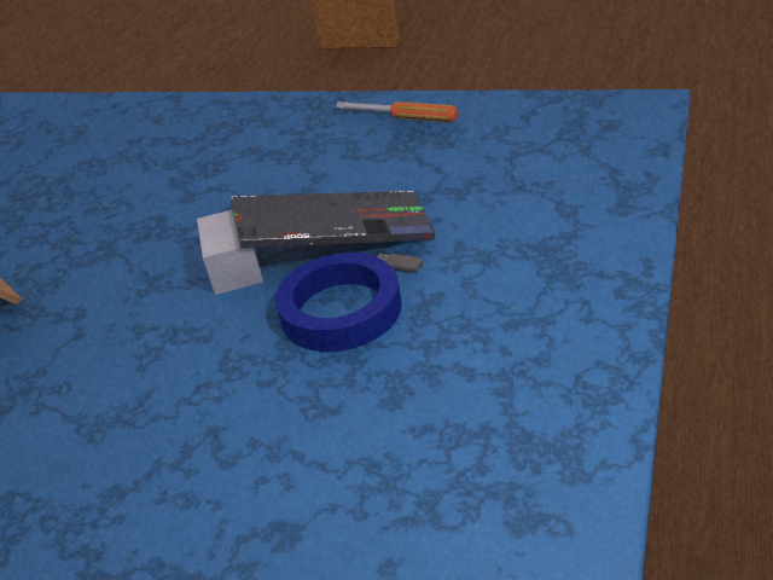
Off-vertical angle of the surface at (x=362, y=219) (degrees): 76
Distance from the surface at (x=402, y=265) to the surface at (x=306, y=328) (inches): 5
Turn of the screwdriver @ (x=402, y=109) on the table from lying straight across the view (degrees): 25
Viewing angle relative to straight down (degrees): 53
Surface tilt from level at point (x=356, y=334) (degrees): 90
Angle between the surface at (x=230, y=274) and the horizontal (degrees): 90
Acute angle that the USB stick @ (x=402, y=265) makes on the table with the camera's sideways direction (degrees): 26
